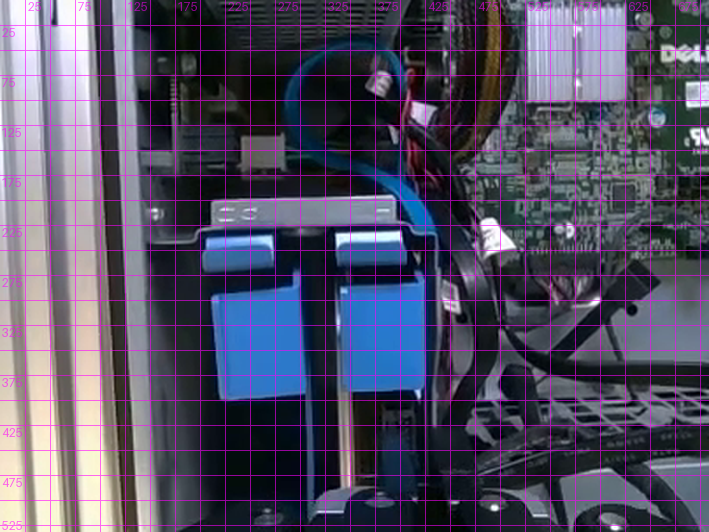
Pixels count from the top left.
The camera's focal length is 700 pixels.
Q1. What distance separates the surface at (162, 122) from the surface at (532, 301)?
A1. They're about 7.5 inches apart.

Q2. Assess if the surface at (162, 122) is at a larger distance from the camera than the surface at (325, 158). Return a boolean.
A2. False

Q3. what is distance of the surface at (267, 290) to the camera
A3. The depth is 6.5 inches.

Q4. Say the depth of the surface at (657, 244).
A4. Its depth is about 12.1 inches.

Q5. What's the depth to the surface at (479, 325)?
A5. Looks like 7.9 inches.

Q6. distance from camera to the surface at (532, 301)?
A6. Around 12.0 inches.

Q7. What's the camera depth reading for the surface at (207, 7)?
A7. It's 6.9 inches away.

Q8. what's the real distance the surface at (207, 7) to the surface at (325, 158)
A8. Around 2.5 inches.

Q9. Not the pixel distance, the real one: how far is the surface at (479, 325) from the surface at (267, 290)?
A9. It's about 2.7 inches.

